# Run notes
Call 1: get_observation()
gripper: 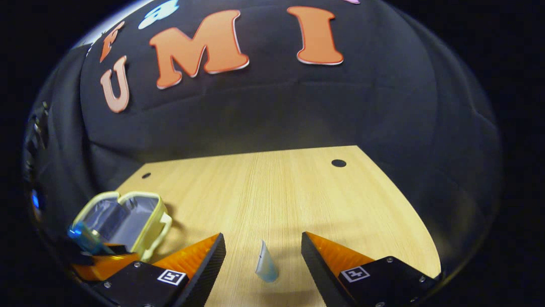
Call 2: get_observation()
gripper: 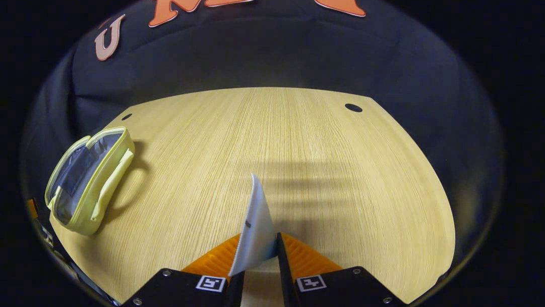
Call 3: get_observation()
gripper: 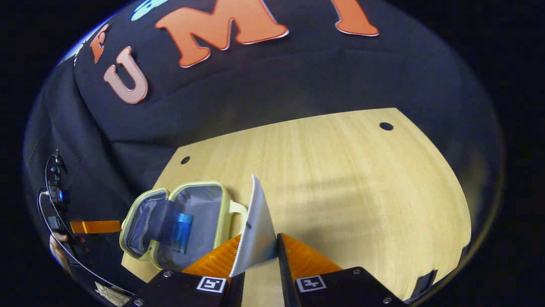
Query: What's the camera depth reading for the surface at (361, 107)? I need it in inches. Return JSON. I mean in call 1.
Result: {"value_in": 21.4}
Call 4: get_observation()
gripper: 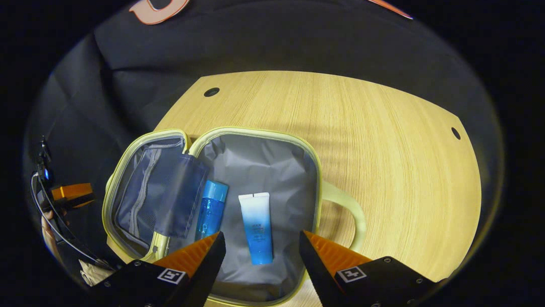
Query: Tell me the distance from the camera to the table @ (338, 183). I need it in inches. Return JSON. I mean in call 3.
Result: {"value_in": 14.9}
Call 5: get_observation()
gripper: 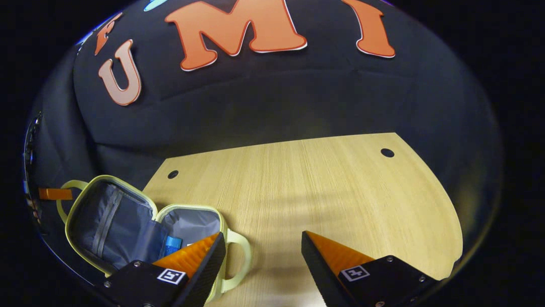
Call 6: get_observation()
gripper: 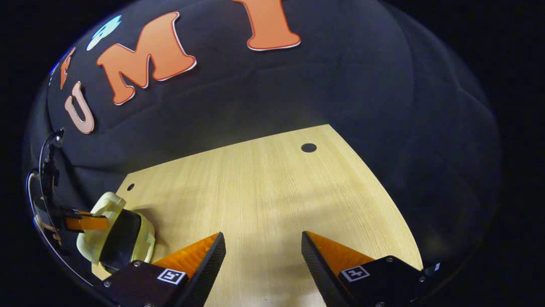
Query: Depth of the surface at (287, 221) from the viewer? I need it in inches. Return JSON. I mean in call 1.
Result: {"value_in": 12.7}
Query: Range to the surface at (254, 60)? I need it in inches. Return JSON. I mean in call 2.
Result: {"value_in": 17.3}
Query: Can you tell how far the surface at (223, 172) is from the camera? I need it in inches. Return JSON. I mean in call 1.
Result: {"value_in": 21.4}
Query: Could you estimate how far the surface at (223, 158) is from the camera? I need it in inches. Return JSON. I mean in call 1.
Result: {"value_in": 25.8}
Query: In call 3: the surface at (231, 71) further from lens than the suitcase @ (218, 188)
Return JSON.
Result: {"value": true}
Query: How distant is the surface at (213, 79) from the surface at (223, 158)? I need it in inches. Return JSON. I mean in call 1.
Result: {"value_in": 14.3}
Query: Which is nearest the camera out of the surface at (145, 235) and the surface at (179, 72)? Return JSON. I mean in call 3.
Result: {"value": "surface at (145, 235)"}
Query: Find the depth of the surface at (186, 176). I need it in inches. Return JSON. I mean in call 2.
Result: {"value_in": 9.3}
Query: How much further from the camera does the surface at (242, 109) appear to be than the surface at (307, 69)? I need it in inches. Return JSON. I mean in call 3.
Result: {"value_in": 5.5}
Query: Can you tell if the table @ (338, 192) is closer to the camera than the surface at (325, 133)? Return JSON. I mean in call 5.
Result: {"value": true}
